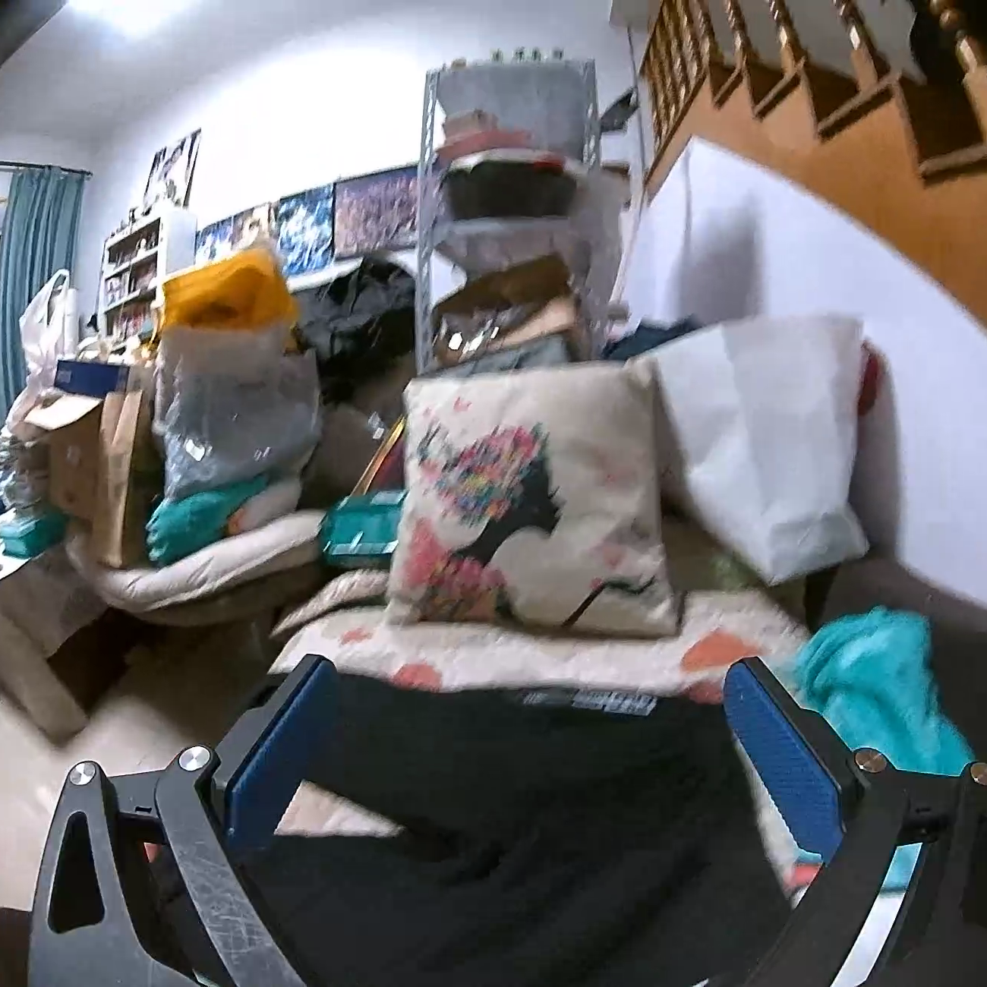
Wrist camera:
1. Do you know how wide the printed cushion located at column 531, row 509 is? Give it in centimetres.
33.7 cm
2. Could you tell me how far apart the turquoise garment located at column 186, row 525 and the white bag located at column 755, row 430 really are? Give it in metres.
0.884 m
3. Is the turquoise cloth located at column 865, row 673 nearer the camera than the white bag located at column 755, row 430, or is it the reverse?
the turquoise cloth
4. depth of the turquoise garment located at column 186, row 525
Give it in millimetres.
637 mm
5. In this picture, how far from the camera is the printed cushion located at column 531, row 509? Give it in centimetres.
56.8 cm
